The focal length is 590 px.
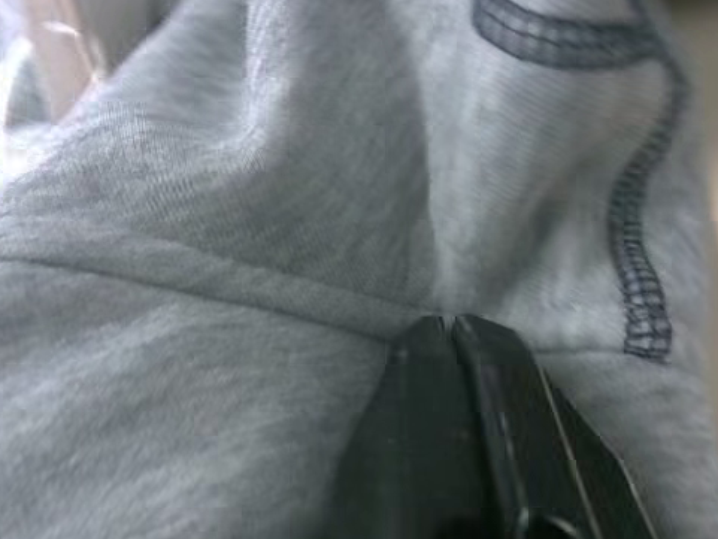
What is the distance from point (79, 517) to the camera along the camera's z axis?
0.065 metres

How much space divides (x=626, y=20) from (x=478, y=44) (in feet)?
0.070

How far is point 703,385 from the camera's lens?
0.272 ft

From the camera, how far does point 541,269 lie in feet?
0.305

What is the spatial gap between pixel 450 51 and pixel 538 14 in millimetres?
17

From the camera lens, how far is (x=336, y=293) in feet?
0.304

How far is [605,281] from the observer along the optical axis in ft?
0.295

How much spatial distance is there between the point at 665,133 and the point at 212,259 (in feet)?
0.236

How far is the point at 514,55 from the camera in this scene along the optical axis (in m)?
0.086

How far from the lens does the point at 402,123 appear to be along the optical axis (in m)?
0.101

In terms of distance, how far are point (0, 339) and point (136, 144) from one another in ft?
0.113

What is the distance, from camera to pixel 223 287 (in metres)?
0.087

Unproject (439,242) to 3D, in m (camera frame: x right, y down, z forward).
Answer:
(0.013, -0.004, 0.098)

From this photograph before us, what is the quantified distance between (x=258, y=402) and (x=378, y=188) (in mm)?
41

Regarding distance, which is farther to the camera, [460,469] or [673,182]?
[673,182]

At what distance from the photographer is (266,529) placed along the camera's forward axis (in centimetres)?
6.6

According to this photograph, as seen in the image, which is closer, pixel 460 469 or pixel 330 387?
pixel 460 469

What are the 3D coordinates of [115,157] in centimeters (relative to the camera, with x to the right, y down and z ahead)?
(-3.6, -1.7, 9.0)

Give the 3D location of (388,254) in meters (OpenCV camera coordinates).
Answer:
(0.005, -0.002, 0.098)
